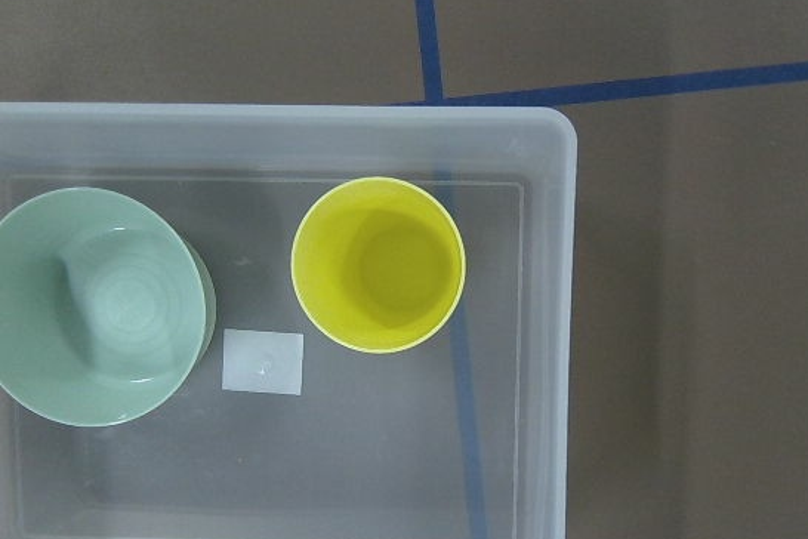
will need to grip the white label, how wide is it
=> Roughly 4.6 centimetres
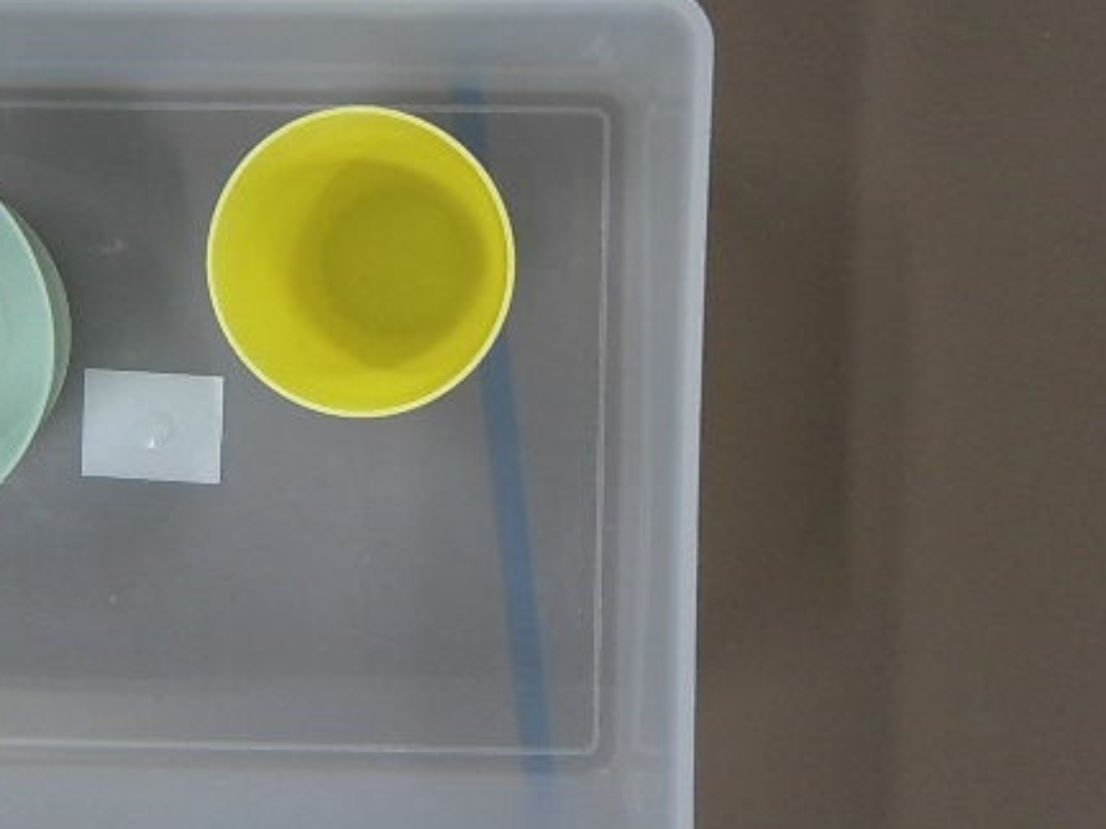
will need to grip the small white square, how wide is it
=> Roughly 4.7 centimetres
